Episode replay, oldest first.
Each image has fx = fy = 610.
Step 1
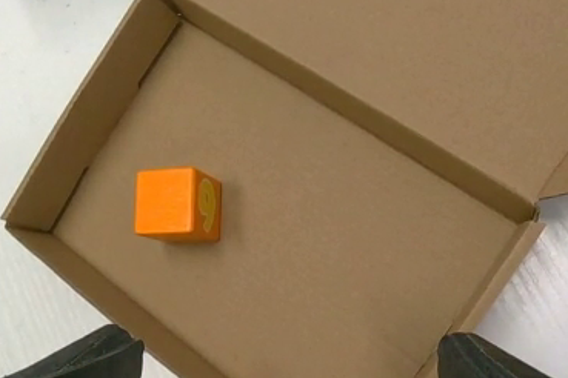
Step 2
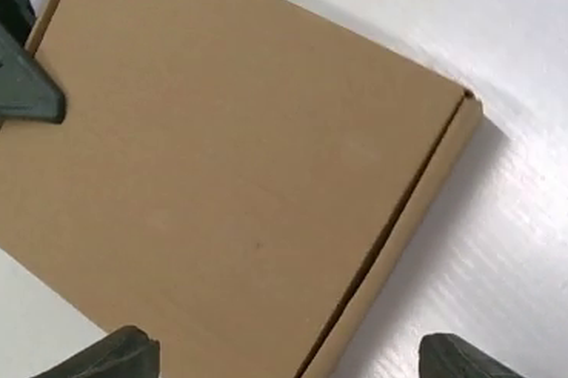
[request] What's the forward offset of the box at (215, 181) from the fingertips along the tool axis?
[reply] 0.110 m.
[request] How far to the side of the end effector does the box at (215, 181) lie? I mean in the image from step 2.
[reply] Left by 0.032 m.
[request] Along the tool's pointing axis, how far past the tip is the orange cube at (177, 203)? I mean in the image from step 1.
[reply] 0.106 m.
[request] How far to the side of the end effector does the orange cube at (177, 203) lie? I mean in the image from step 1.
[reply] Left by 0.049 m.
